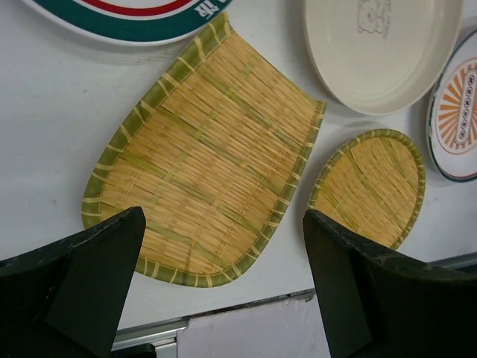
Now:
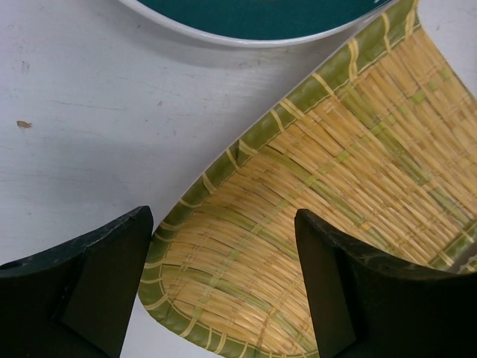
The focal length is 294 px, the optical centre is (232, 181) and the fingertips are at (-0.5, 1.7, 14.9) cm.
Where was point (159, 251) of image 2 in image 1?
[96, 188]
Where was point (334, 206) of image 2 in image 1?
[218, 153]
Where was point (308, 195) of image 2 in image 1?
[199, 146]
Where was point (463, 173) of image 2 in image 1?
[288, 117]
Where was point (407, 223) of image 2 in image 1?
[268, 157]
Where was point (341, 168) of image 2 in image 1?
[215, 123]
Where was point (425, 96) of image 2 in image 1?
[250, 70]
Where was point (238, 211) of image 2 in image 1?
[152, 161]
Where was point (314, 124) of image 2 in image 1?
[188, 91]
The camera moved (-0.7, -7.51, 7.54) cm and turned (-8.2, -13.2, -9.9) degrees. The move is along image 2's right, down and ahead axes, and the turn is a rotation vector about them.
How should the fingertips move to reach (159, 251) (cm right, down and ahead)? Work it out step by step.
In image 1: (96, 188)
Lens distortion: small
Without the rotation = (96, 188) rotated by (8.2, 13.2, 9.9) degrees = (175, 130)
Shift in y = 130 - 251 = -121 px
Pixels from centre = 130 - 181 = -51 px
Depth = (focal length * move down - pixels from centre * move ahead) / shift = (294 * (-7.51) - (-51) * 7.54) / (-121) = (-2207.94 - (-384.54)) / (-121) = -1823.4 / (-121) = 15.1 cm
Right of the camera = (x - centre x) * depth / focal length = (159 - 232) * 15.1 / 294 = -3.7 cm
Down from the camera = (y - centre y) * depth / focal length = (251 - 181) * 15.1 / 294 = 3.6 cm
From the fingertips = (right, down, depth) - fingertips = (-3.7, 3.6, 15.1) - (-0.5, 1.7, 14.9) = (-3.2, 1.9, 0.2) cm
Between the fingers? maybe
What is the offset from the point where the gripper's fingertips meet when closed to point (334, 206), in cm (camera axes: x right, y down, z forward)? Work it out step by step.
In image 1: (218, 153)
Lens distortion: small
Without the rotation = (218, 153) rotated by (8.2, 13.2, 9.9) degrees = (296, 113)
Shift in y = 113 - 206 = -93 px
Pixels from centre = 113 - 181 = -68 px
Depth = (focal length * move down - pixels from centre * move ahead) / shift = (294 * (-7.51) - (-68) * 7.54) / (-93) = (-2207.94 - (-512.72)) / (-93) = -1695.22 / (-93) = 18.2 cm
Right of the camera = (x - centre x) * depth / focal length = (334 - 232) * 18.2 / 294 = 6.3 cm
Down from the camera = (y - centre y) * depth / focal length = (206 - 181) * 18.2 / 294 = 1.5 cm
From the fingertips = (right, down, depth) - fingertips = (6.3, 1.5, 18.2) - (-0.5, 1.7, 14.9) = (6.8, -0.2, 3.3) cm
Between the fingers? no
